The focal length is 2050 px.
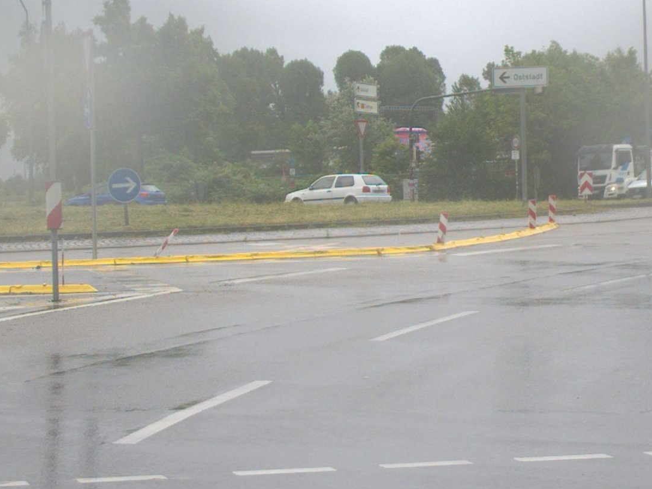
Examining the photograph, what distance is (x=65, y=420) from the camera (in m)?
21.5

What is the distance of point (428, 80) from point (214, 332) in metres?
25.4

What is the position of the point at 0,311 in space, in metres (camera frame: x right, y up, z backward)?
(-3.36, -0.69, -21.32)

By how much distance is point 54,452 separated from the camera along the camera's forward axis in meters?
21.5

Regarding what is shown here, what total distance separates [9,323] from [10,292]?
3.81 m

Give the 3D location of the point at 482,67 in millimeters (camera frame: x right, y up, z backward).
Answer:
(3511, 3939, -45871)

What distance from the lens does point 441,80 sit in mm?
45734

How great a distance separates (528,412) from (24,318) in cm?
2802

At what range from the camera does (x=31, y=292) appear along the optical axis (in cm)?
2236

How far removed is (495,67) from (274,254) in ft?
59.3

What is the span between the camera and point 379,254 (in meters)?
29.4

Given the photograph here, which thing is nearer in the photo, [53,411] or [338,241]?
[53,411]

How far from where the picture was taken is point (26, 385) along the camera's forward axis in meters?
21.3

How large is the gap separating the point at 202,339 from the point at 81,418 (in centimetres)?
150

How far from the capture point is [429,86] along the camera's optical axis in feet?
150

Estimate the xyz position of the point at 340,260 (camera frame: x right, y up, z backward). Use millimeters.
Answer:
(204, -222, -28187)

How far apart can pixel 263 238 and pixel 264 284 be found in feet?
33.8

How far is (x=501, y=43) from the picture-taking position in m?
45.8

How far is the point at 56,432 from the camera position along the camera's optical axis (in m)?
21.4

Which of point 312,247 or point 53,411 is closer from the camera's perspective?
point 53,411
